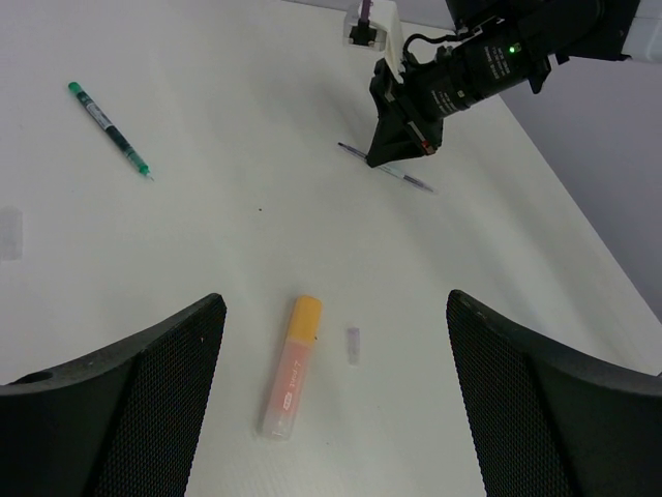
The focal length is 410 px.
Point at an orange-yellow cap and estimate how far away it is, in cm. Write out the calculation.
Pixel: (304, 321)
Edges: (300, 339), (310, 297)
Size in pixels = √((310 - 300)² + (339 - 297)²) = 43 px
Actual size ≈ 3.9 cm
Distance = focal length × actual size / size in pixels = 410 × 3.9 / 43 = 37.2 cm
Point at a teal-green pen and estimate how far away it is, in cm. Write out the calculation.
Pixel: (93, 109)
Edges: (71, 83), (152, 180)
Size in pixels = √((152 - 71)² + (180 - 83)²) = 126 px
Actual size ≈ 12.0 cm
Distance = focal length × actual size / size in pixels = 410 × 12.0 / 126 = 39.0 cm
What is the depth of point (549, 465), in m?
0.08
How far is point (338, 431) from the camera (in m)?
0.33
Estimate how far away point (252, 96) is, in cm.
47.9
